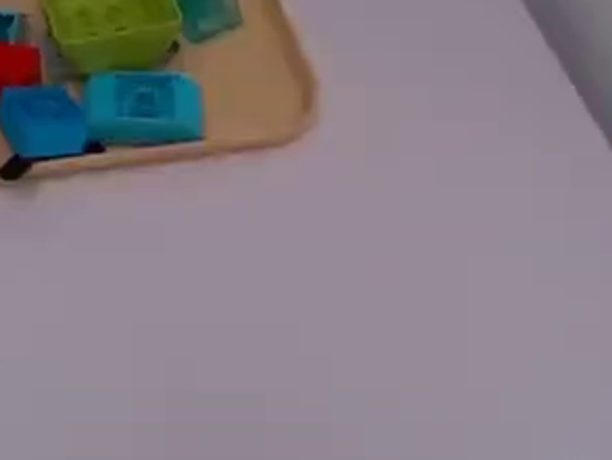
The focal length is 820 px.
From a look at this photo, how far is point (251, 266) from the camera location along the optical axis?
0.39 meters

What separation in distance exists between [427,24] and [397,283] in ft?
0.61

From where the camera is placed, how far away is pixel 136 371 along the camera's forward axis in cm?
35.0

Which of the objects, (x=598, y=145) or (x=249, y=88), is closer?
(x=249, y=88)

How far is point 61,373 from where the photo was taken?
34.2 centimetres

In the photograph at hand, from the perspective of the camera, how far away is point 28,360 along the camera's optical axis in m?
0.34

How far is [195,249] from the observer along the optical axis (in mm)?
387

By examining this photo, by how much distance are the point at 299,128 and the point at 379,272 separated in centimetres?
8.7

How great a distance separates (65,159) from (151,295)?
7.8 cm

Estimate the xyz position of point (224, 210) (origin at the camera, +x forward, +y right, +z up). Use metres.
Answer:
(0.403, -0.041, 0.010)

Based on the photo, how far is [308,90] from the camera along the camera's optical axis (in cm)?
44.7

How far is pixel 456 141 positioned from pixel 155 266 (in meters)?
0.18

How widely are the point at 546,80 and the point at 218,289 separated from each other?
252 millimetres

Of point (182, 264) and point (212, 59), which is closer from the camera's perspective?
point (182, 264)

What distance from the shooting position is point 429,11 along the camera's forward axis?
514 mm

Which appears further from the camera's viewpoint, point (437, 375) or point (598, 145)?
point (598, 145)

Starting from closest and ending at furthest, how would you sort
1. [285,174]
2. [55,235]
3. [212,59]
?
1. [55,235]
2. [285,174]
3. [212,59]

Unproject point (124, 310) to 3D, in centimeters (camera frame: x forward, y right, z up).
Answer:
(36.3, -8.1, -3.6)

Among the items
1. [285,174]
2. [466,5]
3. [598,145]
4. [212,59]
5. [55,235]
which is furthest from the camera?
[466,5]

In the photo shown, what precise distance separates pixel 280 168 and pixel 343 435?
13.9 centimetres

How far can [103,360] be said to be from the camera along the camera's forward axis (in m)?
0.35

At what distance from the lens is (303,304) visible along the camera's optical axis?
0.39 meters

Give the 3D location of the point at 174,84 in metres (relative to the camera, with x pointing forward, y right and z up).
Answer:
(0.404, -0.066, 0.073)
